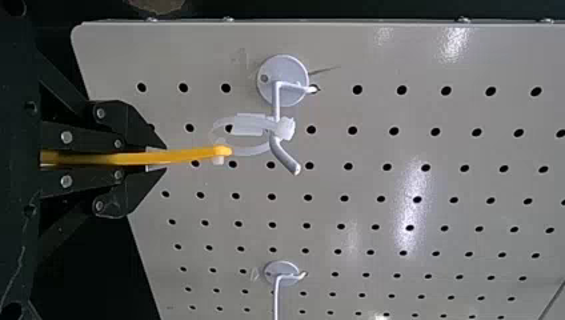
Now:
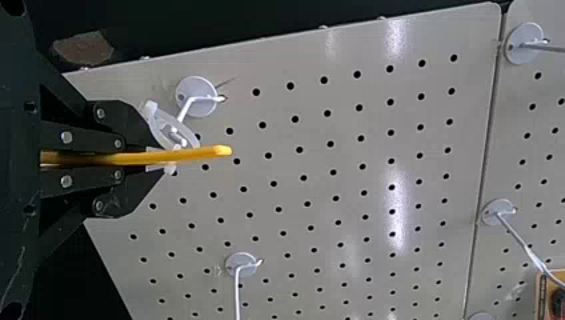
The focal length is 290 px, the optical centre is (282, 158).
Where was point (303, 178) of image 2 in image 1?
[380, 199]
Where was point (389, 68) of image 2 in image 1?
[535, 91]
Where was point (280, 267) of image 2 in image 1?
[323, 283]
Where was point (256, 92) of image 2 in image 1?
[357, 90]
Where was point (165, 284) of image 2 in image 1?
[195, 275]
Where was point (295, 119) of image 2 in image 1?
[393, 131]
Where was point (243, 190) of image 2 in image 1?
[307, 198]
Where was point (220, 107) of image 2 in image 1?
[308, 99]
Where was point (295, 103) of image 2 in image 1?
[401, 112]
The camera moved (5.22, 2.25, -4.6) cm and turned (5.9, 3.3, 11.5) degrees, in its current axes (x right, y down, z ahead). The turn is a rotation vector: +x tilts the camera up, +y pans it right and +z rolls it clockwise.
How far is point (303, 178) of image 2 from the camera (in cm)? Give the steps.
In image 1: (380, 199)
Lens distortion: small
With the camera's turn undone = (380, 199) rotated by (-5.9, -3.3, -11.5) degrees = (372, 210)
Disparity in x = 372 - 303 = 69 px
Pixels from centre = 372 - 282 = 90 px
Depth = (focal length · move right - pixels from centre · move ahead) / disparity = (290 · 5.22 - 90 · (-4.6)) / 69 = (1513.8 - (-414)) / 69 = 1927.8 / 69 = 27.9 cm
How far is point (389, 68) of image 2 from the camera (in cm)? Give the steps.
In image 1: (535, 91)
Lens distortion: small
With the camera's turn undone = (535, 91) rotated by (-5.9, -3.3, -11.5) degrees = (487, 80)
Disparity in x = 487 - 389 = 98 px
Pixels from centre = 487 - 282 = 205 px
Depth = (focal length · move right - pixels from centre · move ahead) / disparity = (290 · 5.22 - 205 · (-4.6)) / 98 = (1513.8 - (-943)) / 98 = 2456.8 / 98 = 25.1 cm
